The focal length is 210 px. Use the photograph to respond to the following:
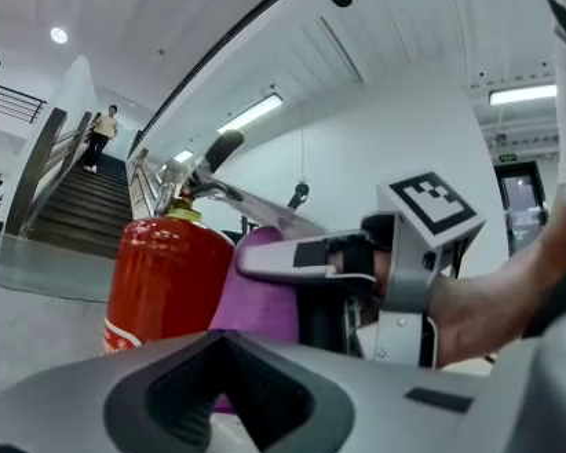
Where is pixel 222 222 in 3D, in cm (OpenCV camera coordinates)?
(-99.7, -7.1, 335.2)

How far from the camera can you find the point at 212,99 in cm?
259.4

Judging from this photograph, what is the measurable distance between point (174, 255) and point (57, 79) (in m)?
7.694

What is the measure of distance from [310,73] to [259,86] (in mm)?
685

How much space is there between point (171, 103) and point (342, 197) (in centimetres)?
317.1

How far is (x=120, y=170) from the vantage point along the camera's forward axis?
3.730 meters

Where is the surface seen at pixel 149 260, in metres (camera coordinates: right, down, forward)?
(-0.108, 0.029, 0.145)

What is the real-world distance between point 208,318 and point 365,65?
9.444 feet

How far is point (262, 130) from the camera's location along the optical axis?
127.89 inches

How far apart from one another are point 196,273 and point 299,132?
2.928 meters

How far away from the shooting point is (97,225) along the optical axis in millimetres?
1683

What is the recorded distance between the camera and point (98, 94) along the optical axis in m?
4.084

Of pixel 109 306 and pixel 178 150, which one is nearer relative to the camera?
pixel 109 306

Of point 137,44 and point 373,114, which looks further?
point 137,44

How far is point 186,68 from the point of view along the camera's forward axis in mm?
4485

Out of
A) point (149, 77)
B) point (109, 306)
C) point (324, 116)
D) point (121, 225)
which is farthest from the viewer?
point (149, 77)

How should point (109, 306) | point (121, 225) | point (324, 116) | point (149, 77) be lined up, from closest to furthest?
point (109, 306) < point (121, 225) < point (324, 116) < point (149, 77)

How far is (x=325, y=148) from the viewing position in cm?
246.6

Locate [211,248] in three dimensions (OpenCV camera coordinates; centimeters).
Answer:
(-6.3, 2.0, 17.7)

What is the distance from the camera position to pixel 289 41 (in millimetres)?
1902

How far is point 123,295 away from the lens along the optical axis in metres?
0.136

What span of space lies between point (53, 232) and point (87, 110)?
10.188ft

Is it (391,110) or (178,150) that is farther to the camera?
(178,150)
